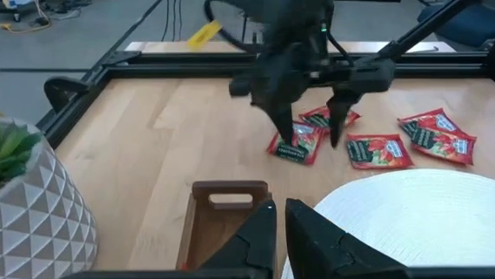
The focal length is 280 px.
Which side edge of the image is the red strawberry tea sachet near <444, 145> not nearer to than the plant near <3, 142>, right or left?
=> left
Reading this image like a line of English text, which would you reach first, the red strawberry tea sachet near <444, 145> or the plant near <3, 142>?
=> the plant
